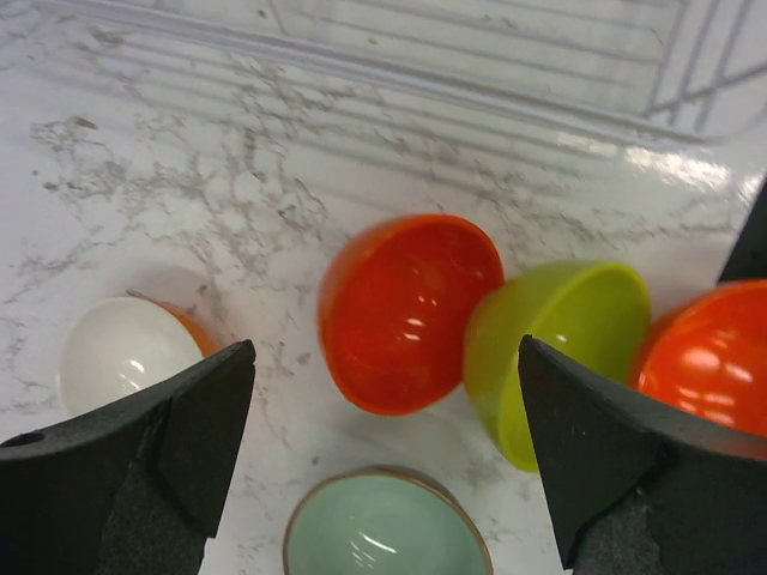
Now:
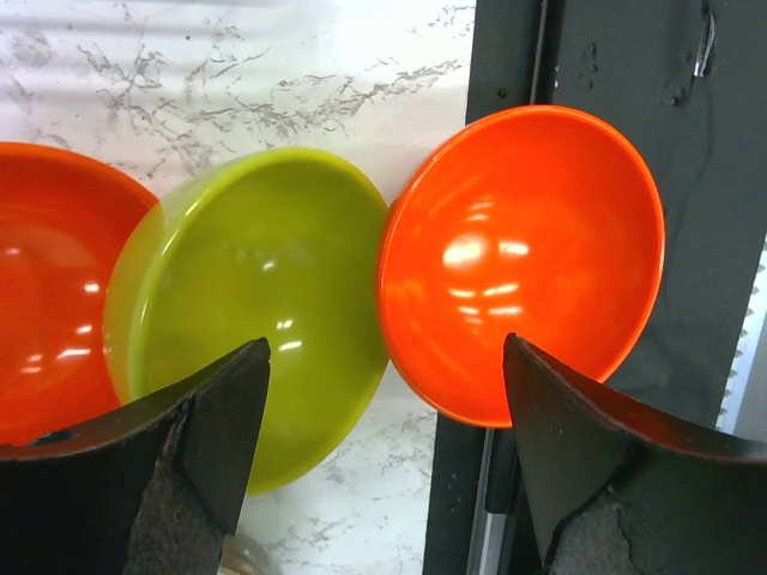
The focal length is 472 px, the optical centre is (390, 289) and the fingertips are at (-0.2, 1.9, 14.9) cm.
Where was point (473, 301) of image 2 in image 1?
[695, 401]
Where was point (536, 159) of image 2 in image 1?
out of view
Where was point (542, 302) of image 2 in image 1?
[751, 419]
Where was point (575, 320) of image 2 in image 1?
out of view
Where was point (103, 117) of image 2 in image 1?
[472, 200]
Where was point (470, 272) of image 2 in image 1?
[698, 379]
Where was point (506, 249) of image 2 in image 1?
[732, 372]
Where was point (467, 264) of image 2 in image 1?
[697, 372]
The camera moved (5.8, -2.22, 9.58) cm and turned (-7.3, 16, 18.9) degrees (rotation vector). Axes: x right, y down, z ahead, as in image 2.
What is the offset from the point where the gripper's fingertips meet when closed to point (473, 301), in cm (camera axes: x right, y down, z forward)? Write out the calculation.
Match in image 1: (695, 401)
Lens distortion: small
With the camera's turn undone = (695, 401) rotated by (7.3, -16, -18.9) degrees = (540, 259)
Parallax in x = 540 - 473 = 67 px
Pixels from centre = 540 - 390 = 150 px
Depth = (focal length * move right - pixels from centre * move ahead) / parallax = (472 * 5.8 - 150 * 9.58) / 67 = (2737.6 - 1437) / 67 = 1300.6 / 67 = 19.4 cm
Right of the camera = (x - centre x) * depth / focal length = (473 - 390) * 19.4 / 472 = 3.4 cm
Down from the camera = (y - centre y) * depth / focal length = (301 - 289) * 19.4 / 472 = 0.5 cm
Offset = (right, down, depth) - fingertips = (3.4, 0.5, 19.4) - (-0.2, 1.9, 14.9) = (3.6, -1.4, 4.5) cm
Between the fingers? no
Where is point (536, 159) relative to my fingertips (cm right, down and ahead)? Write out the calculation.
Match in image 1: out of view, so can't triangulate
Depth: about 16.3 cm
Right of the camera = (x - centre x) * depth / focal length = (536 - 390) * 16.3 / 472 = 5.0 cm
Down from the camera = (y - centre y) * depth / focal length = (159 - 289) * 16.3 / 472 = -4.5 cm
Offset = (right, down, depth) - fingertips = (5.0, -4.5, 16.3) - (-0.2, 1.9, 14.9) = (5.2, -6.4, 1.4) cm
Between the fingers? no
